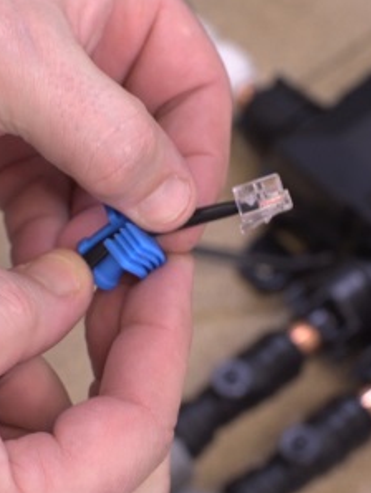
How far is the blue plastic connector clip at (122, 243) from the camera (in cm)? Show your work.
Edge pixels: (88, 236), (145, 278)
Physical span ≈ 3.0 cm
Span in pixels = √((145 - 88)² + (278 - 236)²) = 71 px
Focal length ≈ 1080 px
Distance = focal length × physical span / span in pixels = 1080 × 3.0 / 71 = 45.6 cm
